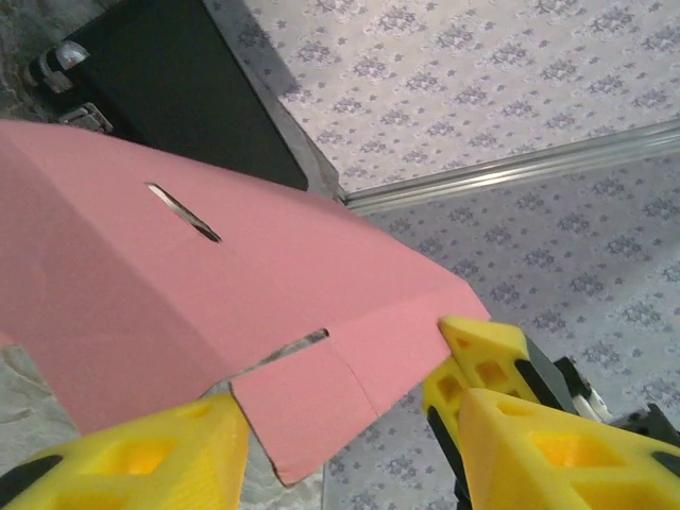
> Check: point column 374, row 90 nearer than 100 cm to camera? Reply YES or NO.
YES.
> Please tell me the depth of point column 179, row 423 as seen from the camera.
Approximately 7.4 cm.
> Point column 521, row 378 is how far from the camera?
Approximately 16.0 cm.
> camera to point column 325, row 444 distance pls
Approximately 9.4 cm.
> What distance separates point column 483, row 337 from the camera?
Approximately 17.1 cm.
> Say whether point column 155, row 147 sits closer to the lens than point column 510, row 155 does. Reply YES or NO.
YES.
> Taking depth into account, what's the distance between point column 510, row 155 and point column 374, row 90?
Approximately 31.0 cm.
